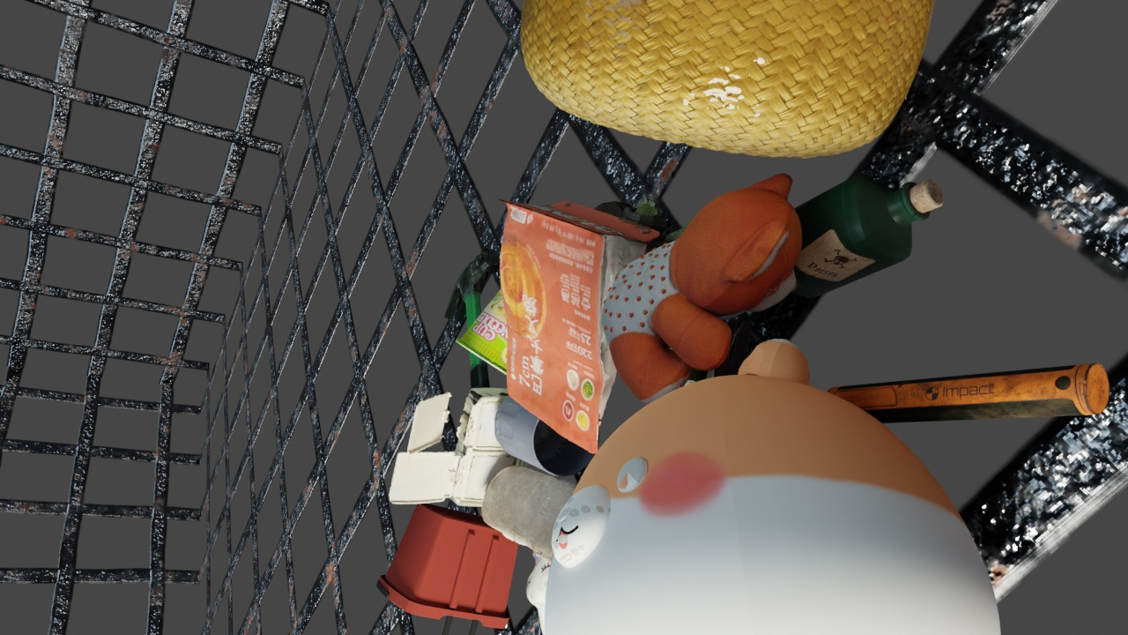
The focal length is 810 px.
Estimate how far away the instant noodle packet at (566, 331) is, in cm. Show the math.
Endpoints: (593, 209), (534, 416)
True size ≈ 21.2 cm
Size in the image = √((593 - 534)² + (416 - 209)²) = 215 px
Distance from the camera = focal length × true size / size in the image = 810 × 21.2 / 215 = 79.9 cm
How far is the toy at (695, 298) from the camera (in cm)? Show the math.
Endpoints: (612, 362), (799, 219)
True size ≈ 17.7 cm
Size in the image = √((799 - 612)² + (362 - 219)²) = 235 px
Distance from the camera = focal length × true size / size in the image = 810 × 17.7 / 235 = 61.0 cm
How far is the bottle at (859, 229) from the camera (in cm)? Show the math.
Endpoints: (796, 263), (942, 200)
True size ≈ 11.9 cm
Size in the image = √((942 - 796)² + (263 - 200)²) = 159 px
Distance from the camera = focal length × true size / size in the image = 810 × 11.9 / 159 = 60.6 cm
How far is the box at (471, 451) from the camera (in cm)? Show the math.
Endpoints: (394, 463), (518, 464)
True size ≈ 14.6 cm
Size in the image = √((518 - 394)² + (464 - 463)²) = 124 px
Distance from the camera = focal length × true size / size in the image = 810 × 14.6 / 124 = 95.4 cm
